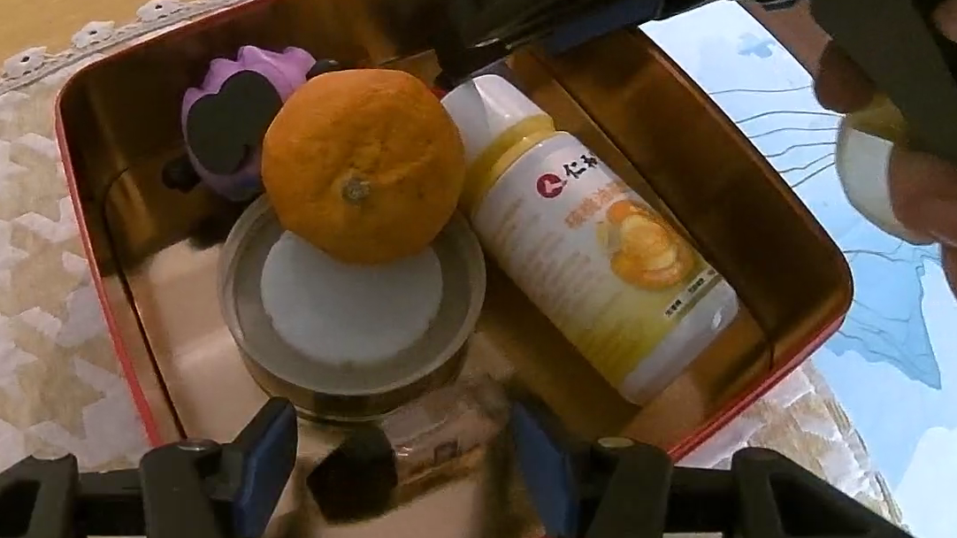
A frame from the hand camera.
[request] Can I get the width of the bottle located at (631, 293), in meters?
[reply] 0.042
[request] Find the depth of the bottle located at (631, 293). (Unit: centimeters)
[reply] 16.6
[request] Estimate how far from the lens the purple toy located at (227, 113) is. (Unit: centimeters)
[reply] 18.8
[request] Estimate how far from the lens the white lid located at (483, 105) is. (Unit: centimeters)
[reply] 19.6
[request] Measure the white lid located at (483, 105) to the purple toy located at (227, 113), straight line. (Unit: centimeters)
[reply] 7.6
